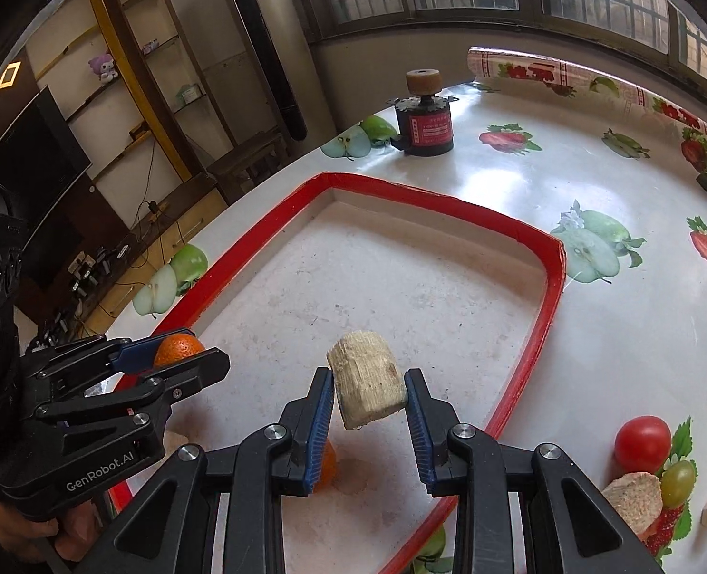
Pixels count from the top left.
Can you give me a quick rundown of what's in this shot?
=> A black gripper with blue-lined jaws is holding a pale, chunky piece over a white tray with a red rim, and a second gripper on the left has a small orange fruit. The tray is on a table with a fruit-print cover, with a dark bottle behind it and a red tomato-like item at the lower right. Shelves, a dark screen and windows are in the background.
which is nearer, the surface at 576,308 or the surface at 483,165
=> The surface at 576,308
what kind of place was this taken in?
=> Indoors, in a room with windows and shelves
Is the surface at 522,356 more remote from the camera than the tray at 435,202? Reply YES or NO.
=> NO
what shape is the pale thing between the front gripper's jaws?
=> Roughly cylindrical, like a short chunk
